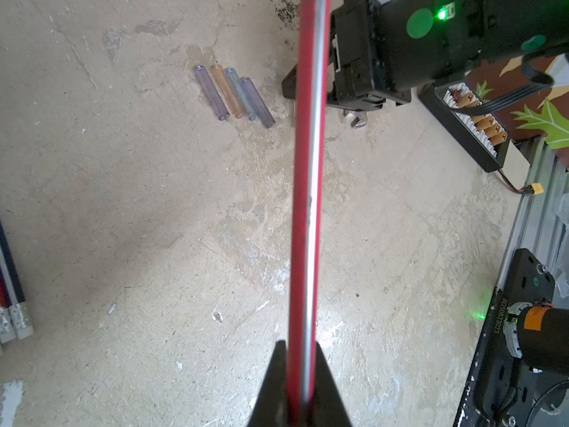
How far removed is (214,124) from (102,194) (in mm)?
101

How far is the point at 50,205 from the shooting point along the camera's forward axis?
187 millimetres

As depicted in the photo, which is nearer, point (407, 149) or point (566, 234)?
point (407, 149)

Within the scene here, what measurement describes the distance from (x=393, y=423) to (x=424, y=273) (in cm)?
13.7

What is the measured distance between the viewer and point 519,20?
13.3 centimetres

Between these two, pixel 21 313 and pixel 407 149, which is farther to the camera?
pixel 407 149

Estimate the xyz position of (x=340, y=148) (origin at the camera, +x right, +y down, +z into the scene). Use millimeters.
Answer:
(60, -65, 277)

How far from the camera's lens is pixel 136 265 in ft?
0.647

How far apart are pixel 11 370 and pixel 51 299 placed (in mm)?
40

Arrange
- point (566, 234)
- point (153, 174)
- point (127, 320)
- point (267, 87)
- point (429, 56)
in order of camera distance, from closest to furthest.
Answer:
point (429, 56), point (127, 320), point (153, 174), point (267, 87), point (566, 234)

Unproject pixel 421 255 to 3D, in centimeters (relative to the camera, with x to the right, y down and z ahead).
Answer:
(15.3, 4.3, 28.6)

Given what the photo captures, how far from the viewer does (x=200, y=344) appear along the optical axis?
0.201 meters

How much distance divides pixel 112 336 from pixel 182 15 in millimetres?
258

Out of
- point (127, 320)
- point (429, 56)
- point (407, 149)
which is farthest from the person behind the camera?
point (407, 149)

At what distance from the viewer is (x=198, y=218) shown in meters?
0.217

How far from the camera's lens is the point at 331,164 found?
0.884ft

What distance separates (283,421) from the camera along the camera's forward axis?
67 millimetres

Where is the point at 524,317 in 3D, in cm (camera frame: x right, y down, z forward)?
(26.8, 10.8, 28.3)

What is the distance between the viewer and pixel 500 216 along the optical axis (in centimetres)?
34.5

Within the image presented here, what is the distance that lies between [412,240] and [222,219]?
20.4cm

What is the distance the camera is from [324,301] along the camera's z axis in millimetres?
239

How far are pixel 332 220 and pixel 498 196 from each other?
268 millimetres

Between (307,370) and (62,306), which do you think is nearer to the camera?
(307,370)
